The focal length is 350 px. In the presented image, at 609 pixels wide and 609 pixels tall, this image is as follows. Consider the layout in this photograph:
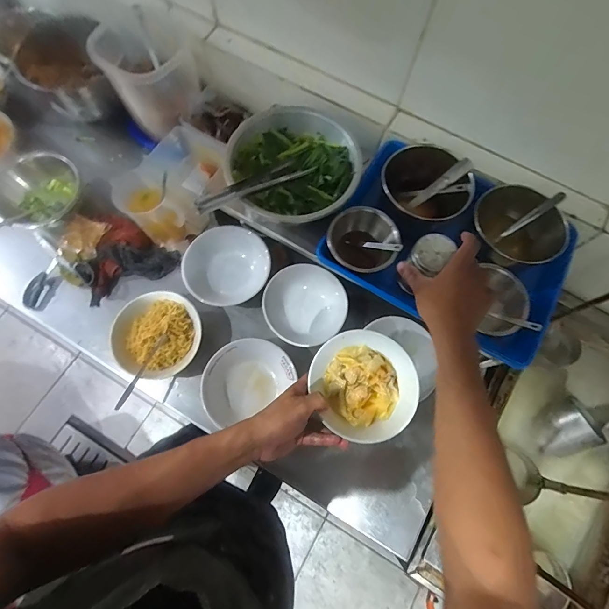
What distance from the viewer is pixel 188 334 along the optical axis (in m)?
0.620

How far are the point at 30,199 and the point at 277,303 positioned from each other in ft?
1.915

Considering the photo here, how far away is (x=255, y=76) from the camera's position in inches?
26.80

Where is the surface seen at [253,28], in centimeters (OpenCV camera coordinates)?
(-9.2, -50.2, 62.9)

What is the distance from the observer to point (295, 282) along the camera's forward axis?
2.140ft

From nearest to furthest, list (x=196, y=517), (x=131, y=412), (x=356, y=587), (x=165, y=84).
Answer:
1. (x=196, y=517)
2. (x=165, y=84)
3. (x=356, y=587)
4. (x=131, y=412)

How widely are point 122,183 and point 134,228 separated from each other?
106 mm

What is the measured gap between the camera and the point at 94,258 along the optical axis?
674 mm

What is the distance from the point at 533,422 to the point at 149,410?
4.628 ft

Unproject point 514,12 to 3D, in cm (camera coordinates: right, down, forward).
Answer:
(33.8, -47.0, 55.7)

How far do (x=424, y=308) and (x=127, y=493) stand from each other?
39.9 centimetres

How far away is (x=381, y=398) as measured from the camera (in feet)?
1.642

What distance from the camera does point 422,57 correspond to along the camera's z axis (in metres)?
0.586

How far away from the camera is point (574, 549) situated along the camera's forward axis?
643 mm

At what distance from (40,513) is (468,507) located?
1.338ft

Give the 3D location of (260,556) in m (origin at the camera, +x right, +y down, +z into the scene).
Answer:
(-0.070, 0.398, 0.547)

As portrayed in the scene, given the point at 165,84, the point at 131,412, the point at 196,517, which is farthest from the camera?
the point at 131,412

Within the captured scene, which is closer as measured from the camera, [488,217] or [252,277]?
[488,217]

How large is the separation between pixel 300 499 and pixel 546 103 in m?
1.448

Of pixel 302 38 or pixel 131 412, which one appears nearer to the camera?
pixel 302 38

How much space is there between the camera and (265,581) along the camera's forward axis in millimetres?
486

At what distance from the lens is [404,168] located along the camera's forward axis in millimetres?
576

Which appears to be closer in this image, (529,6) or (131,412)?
(529,6)
